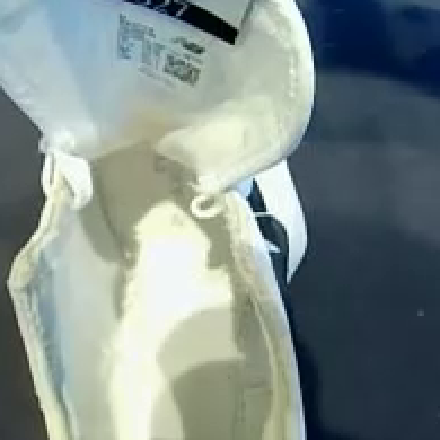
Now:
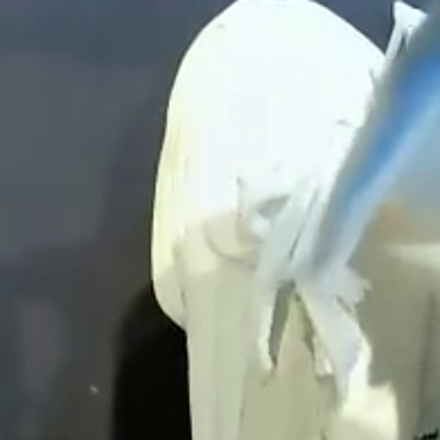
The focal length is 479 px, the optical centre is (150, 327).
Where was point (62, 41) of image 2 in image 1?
hidden
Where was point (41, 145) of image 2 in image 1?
out of view
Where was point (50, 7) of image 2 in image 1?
hidden
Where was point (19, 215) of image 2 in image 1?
out of view
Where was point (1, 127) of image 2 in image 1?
out of view
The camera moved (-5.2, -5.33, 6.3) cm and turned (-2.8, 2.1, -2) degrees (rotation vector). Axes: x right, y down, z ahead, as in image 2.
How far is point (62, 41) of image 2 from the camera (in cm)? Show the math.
Same point in image 1: hidden, so can't triangulate
Depth by eye ≈ 20.3 cm
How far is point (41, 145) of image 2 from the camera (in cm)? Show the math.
Same point in image 1: out of view, so can't triangulate
Depth by eye ≈ 19.3 cm
